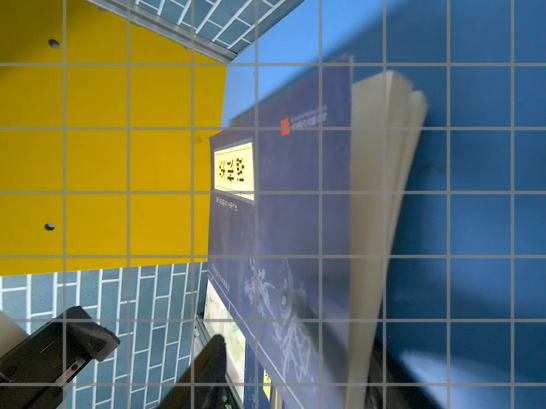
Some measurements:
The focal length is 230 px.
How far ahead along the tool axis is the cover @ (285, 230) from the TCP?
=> 2.3 cm
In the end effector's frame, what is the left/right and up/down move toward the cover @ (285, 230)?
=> left: 0.0 cm, then up: 3.7 cm
